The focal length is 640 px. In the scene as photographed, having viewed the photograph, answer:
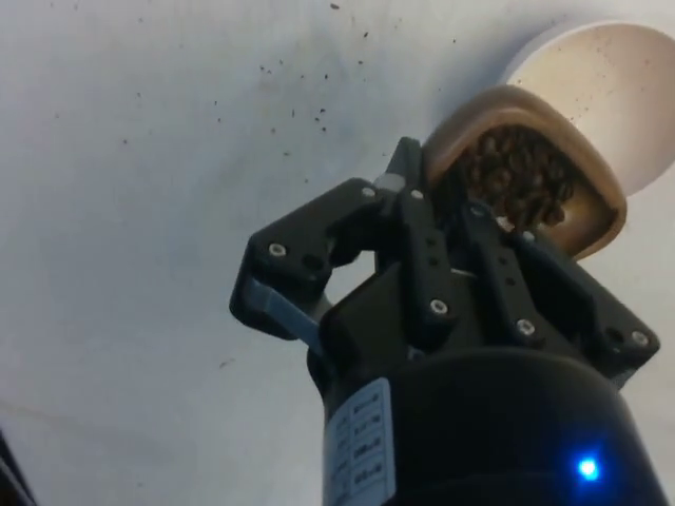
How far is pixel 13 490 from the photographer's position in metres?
0.70

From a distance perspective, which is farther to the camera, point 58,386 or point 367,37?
point 58,386

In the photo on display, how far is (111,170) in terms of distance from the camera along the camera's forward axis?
1.467 feet

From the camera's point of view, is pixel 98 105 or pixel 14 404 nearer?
pixel 98 105

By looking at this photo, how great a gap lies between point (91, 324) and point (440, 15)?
14.45 inches

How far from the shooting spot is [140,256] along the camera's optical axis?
494mm

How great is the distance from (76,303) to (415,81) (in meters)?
0.32

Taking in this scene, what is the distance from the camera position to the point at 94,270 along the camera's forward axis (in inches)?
19.79

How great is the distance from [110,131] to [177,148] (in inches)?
1.74

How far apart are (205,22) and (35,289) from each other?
265 mm

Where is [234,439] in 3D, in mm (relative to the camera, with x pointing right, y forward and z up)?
(-104, 635, -172)

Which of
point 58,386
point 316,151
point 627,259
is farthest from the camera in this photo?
point 58,386

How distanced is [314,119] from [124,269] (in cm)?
19.8

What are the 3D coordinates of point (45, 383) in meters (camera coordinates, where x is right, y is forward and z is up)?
(-0.265, 0.585, -0.107)

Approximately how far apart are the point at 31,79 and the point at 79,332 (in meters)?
0.22

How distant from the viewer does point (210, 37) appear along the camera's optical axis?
1.279ft

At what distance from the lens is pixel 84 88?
41.1 cm

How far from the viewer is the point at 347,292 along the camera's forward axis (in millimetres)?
515

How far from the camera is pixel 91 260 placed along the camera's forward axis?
49.7 cm

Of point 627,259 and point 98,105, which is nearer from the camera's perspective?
point 98,105

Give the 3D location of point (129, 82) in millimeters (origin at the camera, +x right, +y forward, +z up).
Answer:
(-133, 408, 115)

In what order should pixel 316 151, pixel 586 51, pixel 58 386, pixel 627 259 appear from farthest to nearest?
pixel 58 386
pixel 627 259
pixel 316 151
pixel 586 51

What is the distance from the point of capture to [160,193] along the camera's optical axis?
45.9 centimetres
